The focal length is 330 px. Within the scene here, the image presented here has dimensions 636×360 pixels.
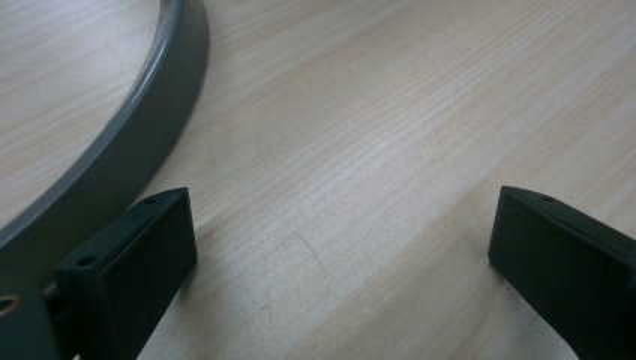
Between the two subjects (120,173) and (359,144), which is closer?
(120,173)

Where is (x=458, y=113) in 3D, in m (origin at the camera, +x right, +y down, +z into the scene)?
(0.055, -0.026, 0.126)

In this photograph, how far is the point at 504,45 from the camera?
0.14 m

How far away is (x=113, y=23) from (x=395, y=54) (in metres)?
0.13

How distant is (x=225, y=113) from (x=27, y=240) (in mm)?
71

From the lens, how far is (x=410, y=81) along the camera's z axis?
5.24 inches

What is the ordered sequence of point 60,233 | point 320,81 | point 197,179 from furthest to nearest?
point 320,81 → point 197,179 → point 60,233

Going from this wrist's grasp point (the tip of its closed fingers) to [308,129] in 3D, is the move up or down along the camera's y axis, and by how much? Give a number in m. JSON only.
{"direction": "up", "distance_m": 0.026}

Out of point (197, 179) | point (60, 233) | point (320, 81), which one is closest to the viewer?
point (60, 233)

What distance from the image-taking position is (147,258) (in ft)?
0.22

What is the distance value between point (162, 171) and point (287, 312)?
6.4cm

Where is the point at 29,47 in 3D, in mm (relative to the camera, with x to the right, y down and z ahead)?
(-125, -58, 140)

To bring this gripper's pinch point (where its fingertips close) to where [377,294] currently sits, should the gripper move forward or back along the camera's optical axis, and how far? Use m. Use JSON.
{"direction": "back", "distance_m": 0.018}

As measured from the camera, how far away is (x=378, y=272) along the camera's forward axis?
98 mm

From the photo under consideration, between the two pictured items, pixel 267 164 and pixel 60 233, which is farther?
pixel 267 164

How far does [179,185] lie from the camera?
0.364 ft

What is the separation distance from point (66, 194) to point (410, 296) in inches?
3.86

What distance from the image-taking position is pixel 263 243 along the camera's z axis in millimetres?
102

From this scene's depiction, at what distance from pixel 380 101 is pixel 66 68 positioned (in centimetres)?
13.1

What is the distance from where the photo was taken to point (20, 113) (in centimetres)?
12.4

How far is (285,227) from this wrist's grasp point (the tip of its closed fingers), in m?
0.02

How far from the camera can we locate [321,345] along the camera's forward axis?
0.09m

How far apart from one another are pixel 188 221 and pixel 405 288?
6.4 cm

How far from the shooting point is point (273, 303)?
0.308 ft

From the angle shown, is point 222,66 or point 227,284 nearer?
point 227,284

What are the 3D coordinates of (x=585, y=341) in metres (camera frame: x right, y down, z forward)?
(0.052, 0.031, 0.063)

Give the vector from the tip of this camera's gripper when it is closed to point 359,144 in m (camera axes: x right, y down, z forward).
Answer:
(0.006, -0.020, 0.005)
